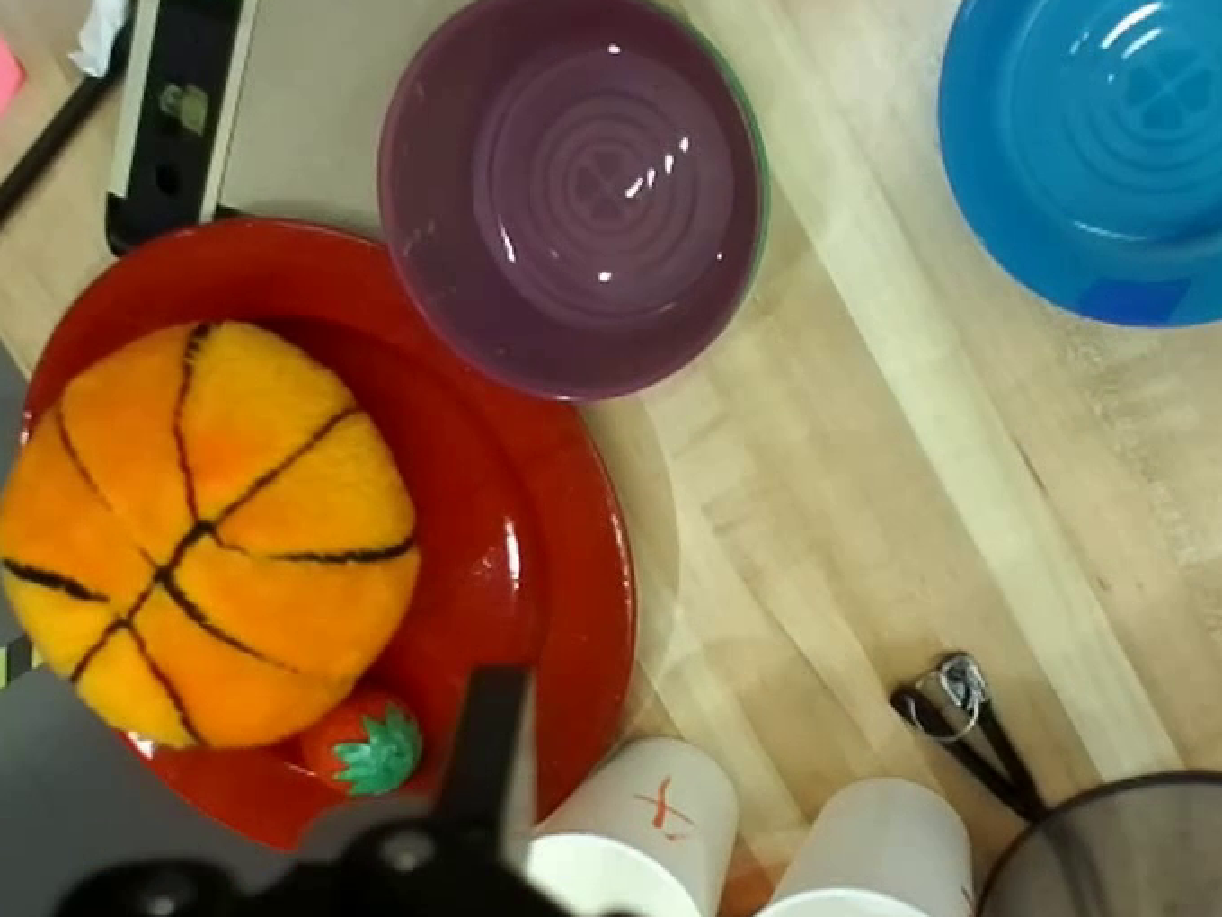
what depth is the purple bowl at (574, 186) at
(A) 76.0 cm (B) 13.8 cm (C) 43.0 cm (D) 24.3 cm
C
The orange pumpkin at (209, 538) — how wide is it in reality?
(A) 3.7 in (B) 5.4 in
B
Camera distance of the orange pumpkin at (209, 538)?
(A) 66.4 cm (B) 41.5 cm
B
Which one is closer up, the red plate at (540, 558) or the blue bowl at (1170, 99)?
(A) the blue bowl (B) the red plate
A
